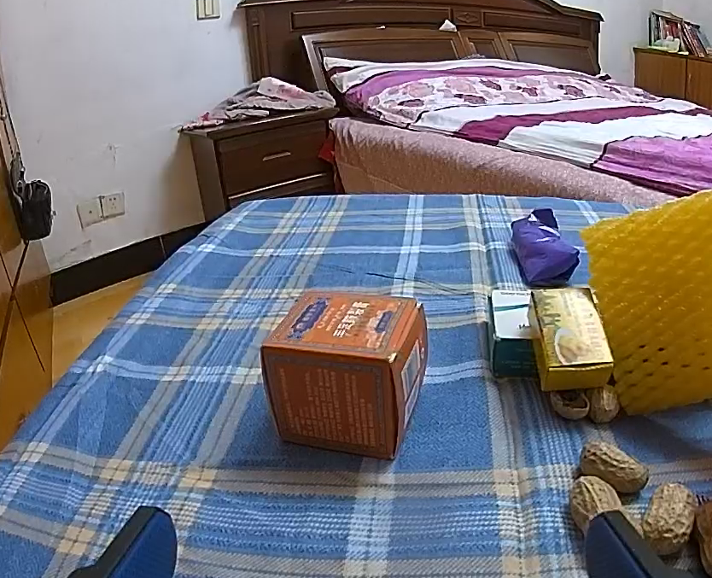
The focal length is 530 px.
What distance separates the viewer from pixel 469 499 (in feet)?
0.527

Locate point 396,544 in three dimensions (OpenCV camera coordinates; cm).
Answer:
(1.2, 7.8, 14.7)

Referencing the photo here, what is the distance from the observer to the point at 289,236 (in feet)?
1.334

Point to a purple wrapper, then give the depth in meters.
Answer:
[544,248], 0.306 meters

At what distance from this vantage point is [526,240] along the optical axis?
32.4 centimetres

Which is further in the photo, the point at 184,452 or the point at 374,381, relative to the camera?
the point at 184,452

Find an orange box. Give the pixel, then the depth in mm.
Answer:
(345, 372), 172 mm

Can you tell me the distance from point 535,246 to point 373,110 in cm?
152.1

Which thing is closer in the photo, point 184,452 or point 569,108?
point 184,452

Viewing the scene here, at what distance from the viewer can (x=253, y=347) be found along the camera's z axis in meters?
0.261

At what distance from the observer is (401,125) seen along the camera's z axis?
62.13 inches

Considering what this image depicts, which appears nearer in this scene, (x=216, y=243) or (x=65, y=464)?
(x=65, y=464)

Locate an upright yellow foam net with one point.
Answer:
(689, 304)

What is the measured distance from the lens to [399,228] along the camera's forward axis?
40.4cm

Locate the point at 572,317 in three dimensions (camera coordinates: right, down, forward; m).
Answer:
(0.086, 0.010, 0.196)

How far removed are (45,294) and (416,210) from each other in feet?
4.991

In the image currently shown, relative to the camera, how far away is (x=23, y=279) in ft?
3.795

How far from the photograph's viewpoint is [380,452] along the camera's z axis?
0.595 feet

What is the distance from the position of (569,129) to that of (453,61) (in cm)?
107.2

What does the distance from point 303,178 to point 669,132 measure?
117.4 cm
